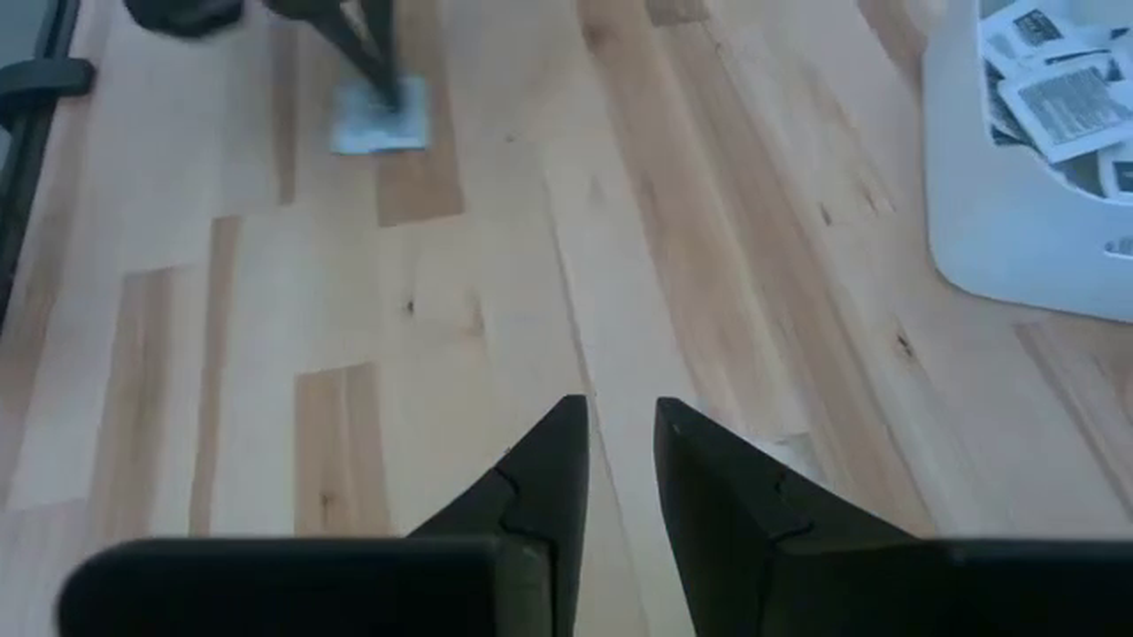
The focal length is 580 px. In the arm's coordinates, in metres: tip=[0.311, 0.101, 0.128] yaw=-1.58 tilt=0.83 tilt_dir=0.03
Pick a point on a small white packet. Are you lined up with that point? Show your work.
Small white packet: pixel (1075, 117)
Where the gripper would land, going straight down: (613, 520)
Gap right in the image ≈ 0.236 m
Gap up in the image ≈ 0.189 m
Image right, in the arm's axes = (cos(yaw), sin(yaw)) = (cos(-1.58), sin(-1.58)) = (-0.009, -1.000)
Image up, in the arm's axes = (-sin(yaw), cos(yaw)) = (1.000, -0.009)
Move = gap right · image right + gap up · image up = 0.236 · (-0.009, -1.000) + 0.189 · (1.000, -0.009) = (0.187, -0.238) m
Goal = tip + move = (0.311, 0.101) + (0.187, -0.238) = (0.498, -0.137) m
Length of the move = √(0.187² + (-0.238)²) = 0.303 m
Lined up (within 0.02 m)? 0.303 ≥ 0.02, so no
